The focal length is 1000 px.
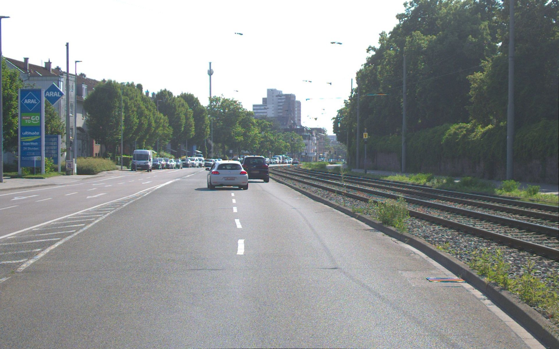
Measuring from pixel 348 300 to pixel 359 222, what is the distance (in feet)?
41.0

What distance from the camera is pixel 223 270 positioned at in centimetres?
1339

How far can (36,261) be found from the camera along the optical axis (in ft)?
46.8

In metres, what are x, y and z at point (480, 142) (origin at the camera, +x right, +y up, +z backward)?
(12.57, 1.76, -61.87)

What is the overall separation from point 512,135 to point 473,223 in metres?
32.9

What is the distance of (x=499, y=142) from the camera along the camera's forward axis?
5771 cm

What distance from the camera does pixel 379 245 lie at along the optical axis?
1720 cm

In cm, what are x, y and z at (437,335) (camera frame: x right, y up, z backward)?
(140, -143, -874)

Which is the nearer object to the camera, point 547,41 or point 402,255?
point 402,255

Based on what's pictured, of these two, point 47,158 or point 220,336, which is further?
point 47,158

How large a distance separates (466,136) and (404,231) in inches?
1856

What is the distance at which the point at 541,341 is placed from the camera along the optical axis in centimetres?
828

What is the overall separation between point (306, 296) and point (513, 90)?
45.9m

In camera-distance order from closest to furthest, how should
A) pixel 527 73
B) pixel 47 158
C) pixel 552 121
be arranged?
pixel 552 121, pixel 527 73, pixel 47 158

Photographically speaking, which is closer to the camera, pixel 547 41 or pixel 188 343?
pixel 188 343

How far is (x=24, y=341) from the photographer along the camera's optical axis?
8310mm

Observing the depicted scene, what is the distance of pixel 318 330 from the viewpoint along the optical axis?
879 cm

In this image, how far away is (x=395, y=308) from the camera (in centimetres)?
1019

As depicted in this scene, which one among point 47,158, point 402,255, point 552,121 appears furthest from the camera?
point 47,158

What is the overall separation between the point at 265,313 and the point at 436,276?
12.9ft

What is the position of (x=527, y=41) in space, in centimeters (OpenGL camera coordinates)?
(1426, 733, -5693)

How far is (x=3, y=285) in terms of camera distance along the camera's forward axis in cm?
1169

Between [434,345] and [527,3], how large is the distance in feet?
178
